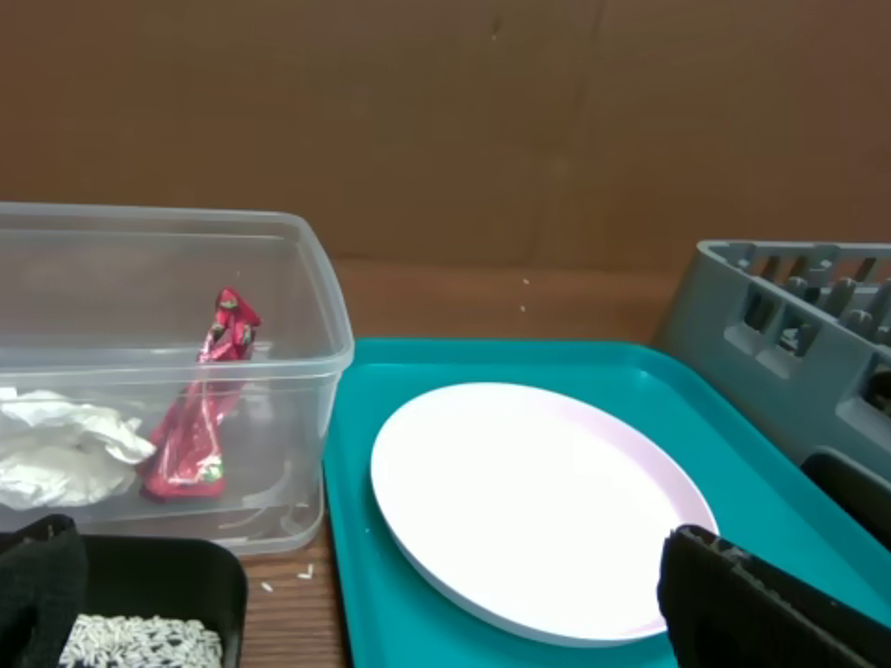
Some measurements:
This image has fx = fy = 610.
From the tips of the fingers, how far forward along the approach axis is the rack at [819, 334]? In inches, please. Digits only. 11.0
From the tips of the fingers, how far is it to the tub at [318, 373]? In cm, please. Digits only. 16.7
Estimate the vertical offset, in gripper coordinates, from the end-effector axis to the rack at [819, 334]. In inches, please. down by 3.9
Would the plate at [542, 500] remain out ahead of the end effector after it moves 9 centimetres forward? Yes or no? Yes.
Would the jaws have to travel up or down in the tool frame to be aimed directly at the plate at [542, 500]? down
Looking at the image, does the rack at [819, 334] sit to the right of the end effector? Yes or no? Yes.
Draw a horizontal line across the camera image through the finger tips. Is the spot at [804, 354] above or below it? Above.
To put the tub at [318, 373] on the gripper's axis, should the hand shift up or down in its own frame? down
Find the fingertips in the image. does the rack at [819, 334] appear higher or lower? Higher.
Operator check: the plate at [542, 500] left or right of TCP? right
